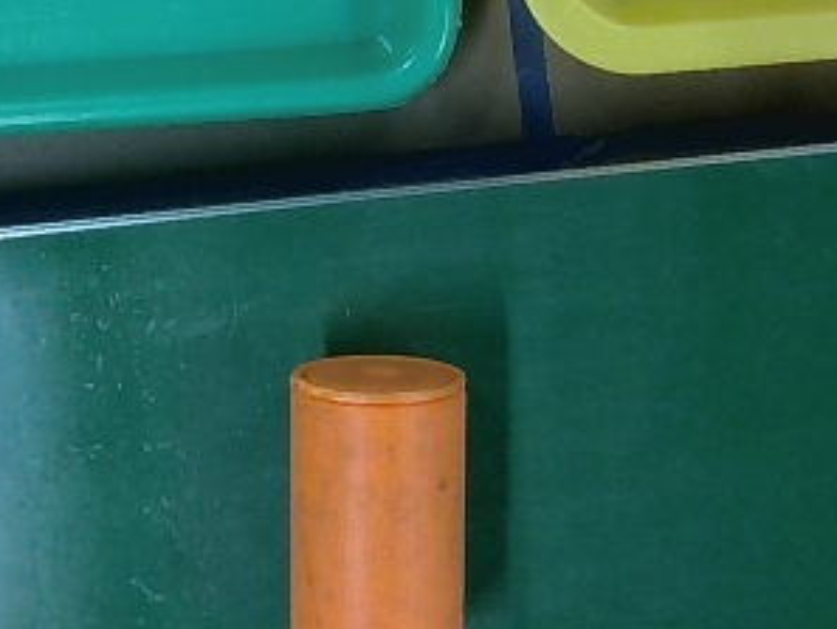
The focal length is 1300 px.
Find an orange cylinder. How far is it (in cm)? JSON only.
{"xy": [373, 421], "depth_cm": 33.1}
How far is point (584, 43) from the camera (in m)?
0.39
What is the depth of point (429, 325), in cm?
35.9
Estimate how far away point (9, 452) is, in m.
0.36
